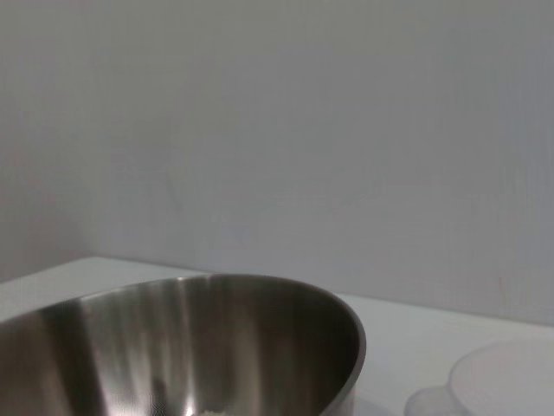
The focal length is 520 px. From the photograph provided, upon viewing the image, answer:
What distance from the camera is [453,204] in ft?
1.49

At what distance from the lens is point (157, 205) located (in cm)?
72.4

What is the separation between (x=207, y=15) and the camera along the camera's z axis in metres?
0.58

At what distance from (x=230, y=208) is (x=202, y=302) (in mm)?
299

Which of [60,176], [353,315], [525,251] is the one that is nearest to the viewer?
[353,315]

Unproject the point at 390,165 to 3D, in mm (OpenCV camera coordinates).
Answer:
(99, -41, 482)

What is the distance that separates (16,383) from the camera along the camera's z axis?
302 mm

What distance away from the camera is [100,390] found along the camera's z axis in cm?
32.8

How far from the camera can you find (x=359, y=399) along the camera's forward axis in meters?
0.35

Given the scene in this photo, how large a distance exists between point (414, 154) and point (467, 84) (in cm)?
7.4

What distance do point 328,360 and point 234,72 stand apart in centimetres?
38.8

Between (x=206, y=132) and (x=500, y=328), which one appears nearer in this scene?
(x=500, y=328)

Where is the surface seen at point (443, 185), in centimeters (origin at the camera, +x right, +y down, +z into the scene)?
(13.9, -2.0, 45.7)

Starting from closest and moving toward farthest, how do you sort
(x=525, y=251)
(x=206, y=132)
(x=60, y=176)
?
(x=525, y=251)
(x=206, y=132)
(x=60, y=176)

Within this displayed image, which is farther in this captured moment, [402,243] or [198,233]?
[198,233]

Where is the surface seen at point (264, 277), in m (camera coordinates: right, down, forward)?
(-0.011, 0.042, 0.324)

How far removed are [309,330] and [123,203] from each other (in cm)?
55.5

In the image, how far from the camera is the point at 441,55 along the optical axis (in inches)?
16.95

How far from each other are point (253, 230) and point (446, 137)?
0.26 m

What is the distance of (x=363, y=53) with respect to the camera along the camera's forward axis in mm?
472

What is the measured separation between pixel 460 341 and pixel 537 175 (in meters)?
0.14

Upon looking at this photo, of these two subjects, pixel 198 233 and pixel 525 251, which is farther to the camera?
pixel 198 233

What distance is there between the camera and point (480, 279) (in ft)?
1.50
